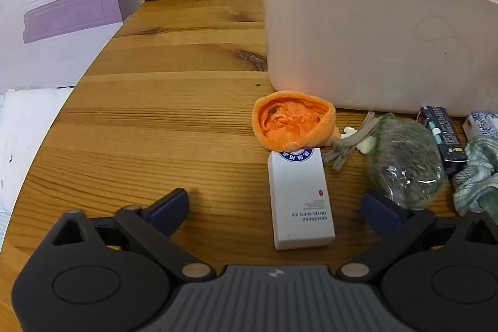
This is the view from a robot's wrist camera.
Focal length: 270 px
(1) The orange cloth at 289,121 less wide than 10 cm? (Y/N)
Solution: Y.
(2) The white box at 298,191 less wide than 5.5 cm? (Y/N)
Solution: Y.
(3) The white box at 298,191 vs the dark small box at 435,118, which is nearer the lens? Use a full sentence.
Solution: Looking at the white box at 298,191 and the dark small box at 435,118, what sits nearer the lens is the white box.
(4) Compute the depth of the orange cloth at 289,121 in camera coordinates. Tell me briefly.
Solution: The orange cloth at 289,121 sits 17.3 cm from the camera.
